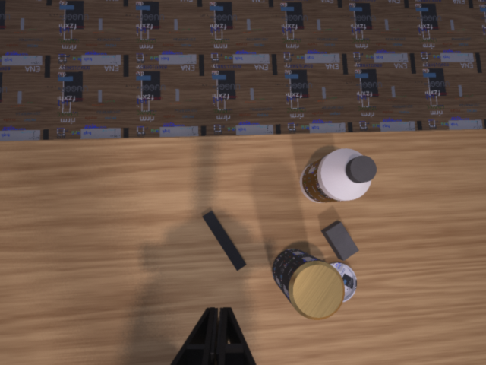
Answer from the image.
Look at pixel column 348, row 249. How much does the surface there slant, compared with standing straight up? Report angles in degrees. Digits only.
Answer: 90
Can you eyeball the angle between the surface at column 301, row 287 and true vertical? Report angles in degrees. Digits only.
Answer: 90
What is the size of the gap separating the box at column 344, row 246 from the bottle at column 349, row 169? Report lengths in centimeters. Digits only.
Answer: 3
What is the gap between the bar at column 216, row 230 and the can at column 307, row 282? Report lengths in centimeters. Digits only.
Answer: 4
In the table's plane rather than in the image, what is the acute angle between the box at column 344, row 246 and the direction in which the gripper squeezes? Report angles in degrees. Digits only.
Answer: 59
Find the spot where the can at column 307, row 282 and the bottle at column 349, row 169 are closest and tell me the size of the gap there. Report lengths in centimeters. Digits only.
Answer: 8
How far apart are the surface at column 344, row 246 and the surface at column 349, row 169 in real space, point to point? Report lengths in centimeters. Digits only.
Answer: 16
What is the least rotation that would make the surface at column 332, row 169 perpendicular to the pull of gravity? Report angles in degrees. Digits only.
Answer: 55
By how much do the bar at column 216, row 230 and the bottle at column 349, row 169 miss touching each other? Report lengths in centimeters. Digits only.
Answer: 14
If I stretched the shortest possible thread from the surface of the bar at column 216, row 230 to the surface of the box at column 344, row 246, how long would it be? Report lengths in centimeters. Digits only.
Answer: 13
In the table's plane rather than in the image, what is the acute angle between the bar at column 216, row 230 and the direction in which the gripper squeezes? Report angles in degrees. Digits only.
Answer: 57
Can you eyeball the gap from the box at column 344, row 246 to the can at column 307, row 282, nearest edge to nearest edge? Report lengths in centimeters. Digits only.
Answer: 4
